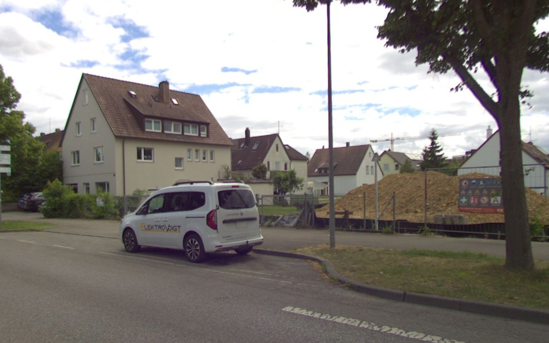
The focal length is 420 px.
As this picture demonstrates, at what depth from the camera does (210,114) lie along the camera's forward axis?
48324 mm

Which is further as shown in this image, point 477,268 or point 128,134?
point 128,134

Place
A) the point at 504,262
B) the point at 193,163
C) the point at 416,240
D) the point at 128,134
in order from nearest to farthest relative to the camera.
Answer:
1. the point at 504,262
2. the point at 416,240
3. the point at 128,134
4. the point at 193,163

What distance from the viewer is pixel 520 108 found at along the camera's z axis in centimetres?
694

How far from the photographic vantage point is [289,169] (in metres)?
57.3

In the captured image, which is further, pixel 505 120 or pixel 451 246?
pixel 451 246

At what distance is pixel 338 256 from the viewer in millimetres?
9489

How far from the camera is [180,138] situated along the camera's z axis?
134 feet

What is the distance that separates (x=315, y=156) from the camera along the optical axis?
250ft

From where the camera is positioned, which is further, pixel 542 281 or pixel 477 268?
pixel 477 268

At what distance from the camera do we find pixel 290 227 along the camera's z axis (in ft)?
52.3

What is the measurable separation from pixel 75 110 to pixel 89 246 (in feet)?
102

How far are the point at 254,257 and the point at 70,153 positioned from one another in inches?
1434

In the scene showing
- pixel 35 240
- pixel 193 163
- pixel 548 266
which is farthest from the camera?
pixel 193 163

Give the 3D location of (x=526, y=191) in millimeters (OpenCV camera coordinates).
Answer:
(3857, 305, 6969)

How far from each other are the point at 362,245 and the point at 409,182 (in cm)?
1879

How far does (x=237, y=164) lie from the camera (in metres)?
54.9

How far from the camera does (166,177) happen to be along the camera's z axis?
39269 mm

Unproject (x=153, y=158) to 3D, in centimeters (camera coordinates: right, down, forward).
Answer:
(-1118, -116, 3822)

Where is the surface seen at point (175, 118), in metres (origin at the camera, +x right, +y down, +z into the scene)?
(-9.68, -4.95, 40.51)

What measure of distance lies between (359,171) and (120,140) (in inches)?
1665

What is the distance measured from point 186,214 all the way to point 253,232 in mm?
1660

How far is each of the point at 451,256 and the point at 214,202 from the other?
501cm
